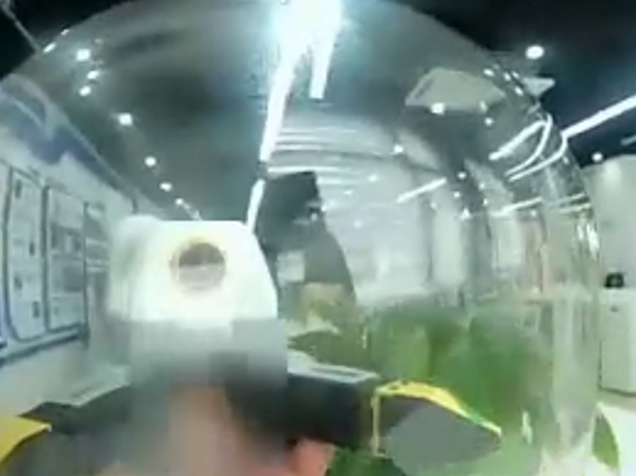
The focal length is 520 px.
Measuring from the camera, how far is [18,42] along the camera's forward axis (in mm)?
2937

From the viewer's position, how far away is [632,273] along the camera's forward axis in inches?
197.80

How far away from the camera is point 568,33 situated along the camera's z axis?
3.123m

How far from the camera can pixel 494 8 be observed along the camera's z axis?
2947mm

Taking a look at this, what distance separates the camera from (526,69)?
11.605 ft

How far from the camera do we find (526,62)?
348.7cm

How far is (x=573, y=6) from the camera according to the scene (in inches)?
110.70

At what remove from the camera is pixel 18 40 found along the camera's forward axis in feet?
9.627
